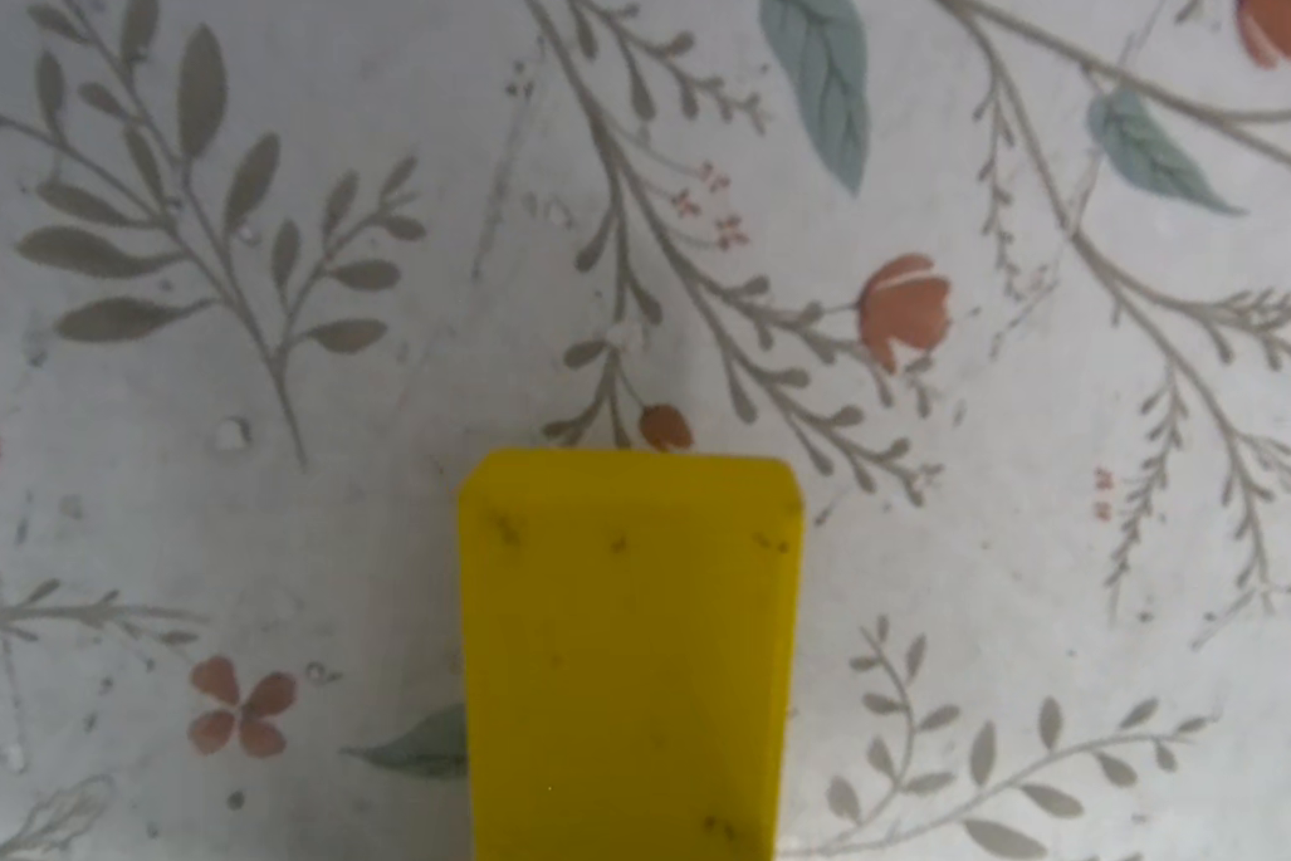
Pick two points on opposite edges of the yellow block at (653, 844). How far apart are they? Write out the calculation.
True size: about 2.8 cm
Edge pixels: (475, 844), (773, 844)
Apparent size = 773 - 475 = 298 px
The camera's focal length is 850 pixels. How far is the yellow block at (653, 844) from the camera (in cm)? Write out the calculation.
Distance from the camera = focal length * true size / apparent size = 850 * 2.8 / 298 = 8.0 cm
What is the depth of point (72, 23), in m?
0.081
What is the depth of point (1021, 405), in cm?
10.0
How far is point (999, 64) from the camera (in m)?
0.092
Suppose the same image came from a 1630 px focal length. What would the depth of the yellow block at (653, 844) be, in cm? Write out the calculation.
Distance from the camera = focal length * true size / apparent size = 1630 * 2.8 / 298 = 15.3 cm
